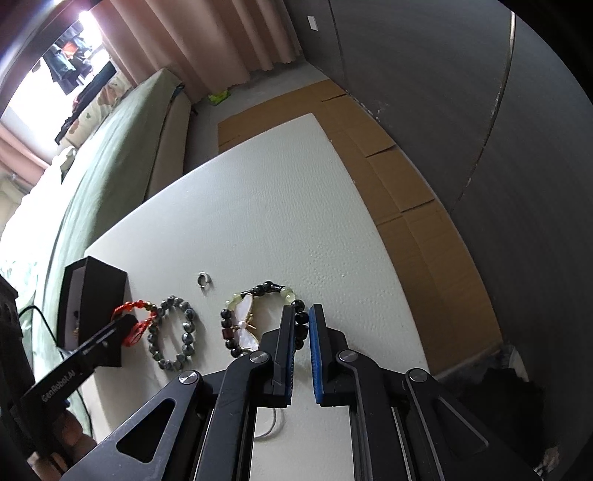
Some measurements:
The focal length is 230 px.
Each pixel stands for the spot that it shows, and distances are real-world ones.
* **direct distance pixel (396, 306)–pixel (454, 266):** 51.2 cm
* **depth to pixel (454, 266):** 50.0 cm
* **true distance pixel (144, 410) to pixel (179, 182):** 25.0 cm
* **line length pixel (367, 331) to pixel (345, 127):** 85.4 cm
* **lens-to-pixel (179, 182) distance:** 23.5 cm
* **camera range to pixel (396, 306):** 12.3 cm
